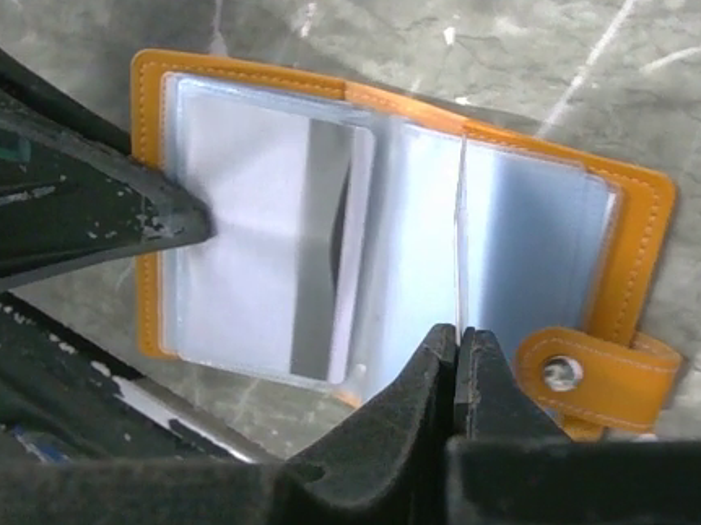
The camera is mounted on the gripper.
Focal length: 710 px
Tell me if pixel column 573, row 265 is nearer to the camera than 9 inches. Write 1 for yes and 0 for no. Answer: 1
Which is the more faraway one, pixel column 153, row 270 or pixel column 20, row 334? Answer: Pixel column 20, row 334 is more distant.
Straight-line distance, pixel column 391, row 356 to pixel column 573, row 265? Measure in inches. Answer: I get 2.7 inches.
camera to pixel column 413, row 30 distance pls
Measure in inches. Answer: I'd estimate 7.7 inches.
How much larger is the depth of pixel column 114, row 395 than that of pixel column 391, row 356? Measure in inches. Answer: Looks like 4.2 inches.
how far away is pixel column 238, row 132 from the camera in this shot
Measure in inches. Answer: Somewhere near 8.3 inches.
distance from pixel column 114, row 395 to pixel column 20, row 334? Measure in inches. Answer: They're about 2.5 inches apart.
